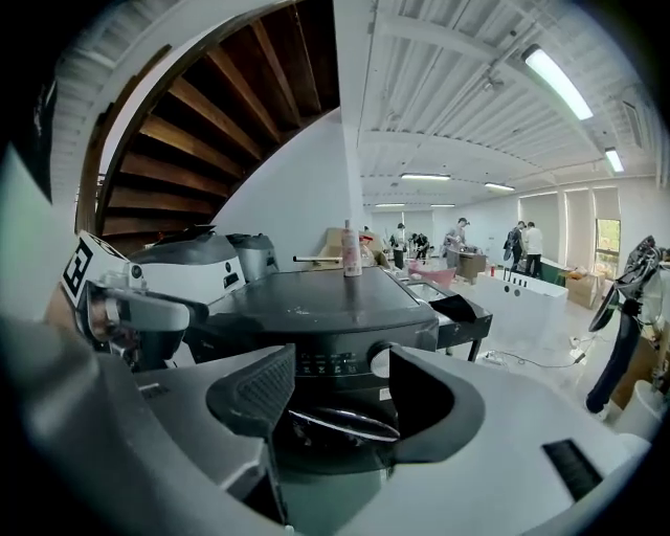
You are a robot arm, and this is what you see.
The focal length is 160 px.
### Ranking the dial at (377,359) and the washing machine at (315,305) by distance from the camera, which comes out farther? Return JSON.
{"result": "washing machine"}

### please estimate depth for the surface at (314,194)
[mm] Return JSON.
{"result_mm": 1592}

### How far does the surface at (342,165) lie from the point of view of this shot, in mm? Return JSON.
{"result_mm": 1540}

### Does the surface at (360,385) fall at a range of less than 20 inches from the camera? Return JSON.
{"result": true}

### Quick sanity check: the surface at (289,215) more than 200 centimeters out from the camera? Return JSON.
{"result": false}

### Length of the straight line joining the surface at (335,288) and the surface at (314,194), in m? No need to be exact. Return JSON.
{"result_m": 1.44}

